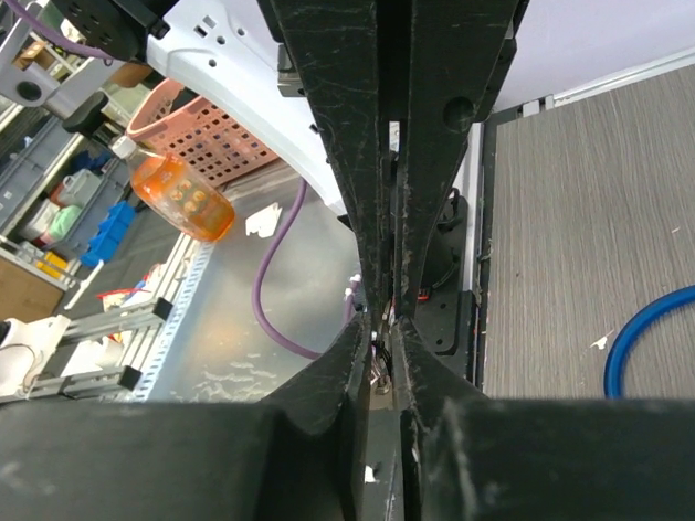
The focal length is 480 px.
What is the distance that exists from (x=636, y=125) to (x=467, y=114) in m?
0.46

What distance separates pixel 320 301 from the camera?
58.7 cm

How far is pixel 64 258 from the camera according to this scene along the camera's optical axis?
3435 millimetres

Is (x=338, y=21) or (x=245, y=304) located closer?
(x=338, y=21)

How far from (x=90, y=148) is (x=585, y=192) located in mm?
4013

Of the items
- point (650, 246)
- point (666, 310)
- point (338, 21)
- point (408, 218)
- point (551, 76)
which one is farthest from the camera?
point (551, 76)

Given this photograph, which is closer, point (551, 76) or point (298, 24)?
point (298, 24)

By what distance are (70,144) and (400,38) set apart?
4128mm

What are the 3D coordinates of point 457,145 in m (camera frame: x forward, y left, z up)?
(0.121, -0.029, 0.030)

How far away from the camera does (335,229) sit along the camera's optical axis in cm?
65.9

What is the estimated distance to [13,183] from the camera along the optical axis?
10.918 feet

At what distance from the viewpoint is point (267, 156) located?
0.86 meters

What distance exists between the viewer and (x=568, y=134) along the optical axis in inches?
20.62

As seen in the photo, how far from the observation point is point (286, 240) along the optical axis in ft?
2.33

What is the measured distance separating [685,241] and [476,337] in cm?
19.6

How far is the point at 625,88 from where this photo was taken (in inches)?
20.17

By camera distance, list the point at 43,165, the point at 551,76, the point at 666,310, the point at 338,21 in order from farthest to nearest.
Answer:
1. the point at 43,165
2. the point at 551,76
3. the point at 666,310
4. the point at 338,21

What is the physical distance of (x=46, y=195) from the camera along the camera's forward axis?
11.513 feet

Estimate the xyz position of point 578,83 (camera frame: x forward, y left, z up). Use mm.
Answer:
(622, -314, 241)

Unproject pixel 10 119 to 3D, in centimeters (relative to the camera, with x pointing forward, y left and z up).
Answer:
(342.4, 226.5, 95.1)

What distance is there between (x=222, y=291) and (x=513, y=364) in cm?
45.9

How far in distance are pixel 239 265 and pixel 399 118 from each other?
25.29 inches
